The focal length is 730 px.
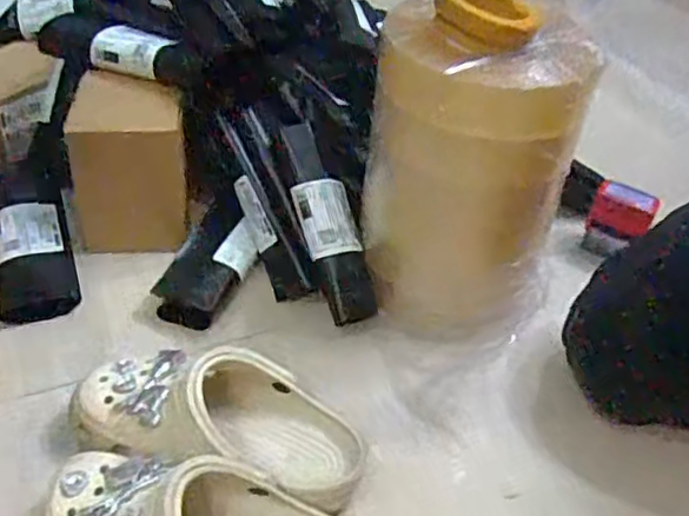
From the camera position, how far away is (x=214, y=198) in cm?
75.0

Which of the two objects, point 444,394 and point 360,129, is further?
point 360,129

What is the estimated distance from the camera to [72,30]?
0.79m

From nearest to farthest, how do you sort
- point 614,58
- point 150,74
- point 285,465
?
point 285,465, point 150,74, point 614,58

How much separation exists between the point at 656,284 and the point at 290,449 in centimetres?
36.2

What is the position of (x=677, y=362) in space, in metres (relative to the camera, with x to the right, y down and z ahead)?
(0.299, 0.093, 0.665)

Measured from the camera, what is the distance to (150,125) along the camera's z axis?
0.70 metres

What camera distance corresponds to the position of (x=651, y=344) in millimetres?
673

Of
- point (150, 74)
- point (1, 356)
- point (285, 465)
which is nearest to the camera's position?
point (285, 465)

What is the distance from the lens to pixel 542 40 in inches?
22.73

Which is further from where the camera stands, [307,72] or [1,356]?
[307,72]

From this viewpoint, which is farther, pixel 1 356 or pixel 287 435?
pixel 1 356

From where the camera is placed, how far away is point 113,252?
74.7cm

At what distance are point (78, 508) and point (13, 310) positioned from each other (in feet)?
0.82

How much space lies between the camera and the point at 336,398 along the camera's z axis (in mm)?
653

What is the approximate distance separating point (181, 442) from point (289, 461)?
0.08 meters

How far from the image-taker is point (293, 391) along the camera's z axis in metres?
0.61

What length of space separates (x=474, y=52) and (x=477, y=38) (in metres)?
0.01

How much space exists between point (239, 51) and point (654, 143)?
95.1cm

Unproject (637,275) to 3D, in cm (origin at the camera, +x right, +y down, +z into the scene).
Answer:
(27.1, 1.5, 67.6)

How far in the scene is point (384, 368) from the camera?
68.5 cm

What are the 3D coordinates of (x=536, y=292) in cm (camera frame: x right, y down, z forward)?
(18.6, 3.3, 71.1)

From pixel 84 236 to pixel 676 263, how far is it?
564 mm
